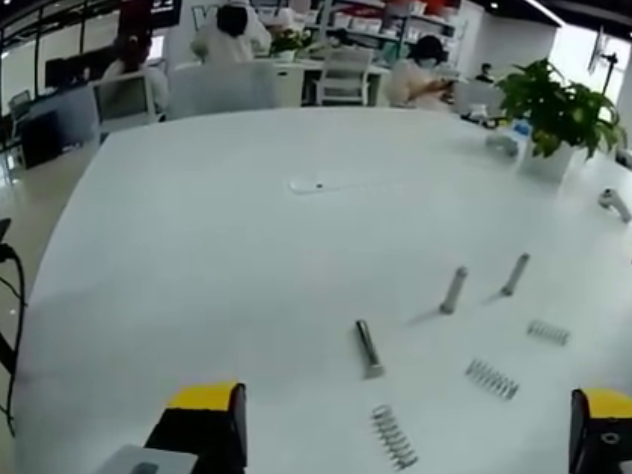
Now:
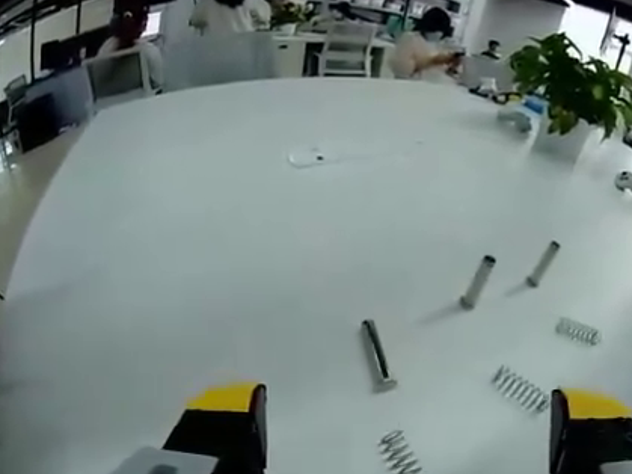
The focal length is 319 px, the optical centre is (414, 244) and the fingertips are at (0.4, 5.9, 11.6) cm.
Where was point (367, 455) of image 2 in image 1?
[358, 429]
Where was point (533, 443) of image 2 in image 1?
[506, 423]
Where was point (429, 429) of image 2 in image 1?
[414, 409]
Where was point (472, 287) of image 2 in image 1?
[450, 295]
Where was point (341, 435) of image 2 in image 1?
[337, 412]
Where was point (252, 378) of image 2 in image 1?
[238, 376]
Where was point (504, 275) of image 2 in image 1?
[482, 286]
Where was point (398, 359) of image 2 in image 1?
[387, 353]
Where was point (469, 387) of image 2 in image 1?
[447, 377]
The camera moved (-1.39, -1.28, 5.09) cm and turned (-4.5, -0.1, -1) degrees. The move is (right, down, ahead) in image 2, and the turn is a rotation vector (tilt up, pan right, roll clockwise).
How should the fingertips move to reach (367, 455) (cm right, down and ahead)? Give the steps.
In image 1: (358, 429)
Lens distortion: too large to triangulate
Depth ≈ 17.3 cm
Right of the camera ≈ -3.0 cm
Down from the camera ≈ 13.6 cm
Offset = (right, down, depth) - fingertips = (-3.0, 13.6, 17.3) - (0.4, 5.9, 11.6) = (-3.4, 7.7, 5.7) cm
Would closing now pinch that exact spot? no
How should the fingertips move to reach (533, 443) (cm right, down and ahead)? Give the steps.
In image 1: (506, 423)
Lens distortion: too large to triangulate
Depth ≈ 19.8 cm
Right of the camera ≈ 9.1 cm
Down from the camera ≈ 15.2 cm
Offset = (right, down, depth) - fingertips = (9.1, 15.2, 19.8) - (0.4, 5.9, 11.6) = (8.7, 9.3, 8.2) cm
Would closing now pinch that exact spot? no
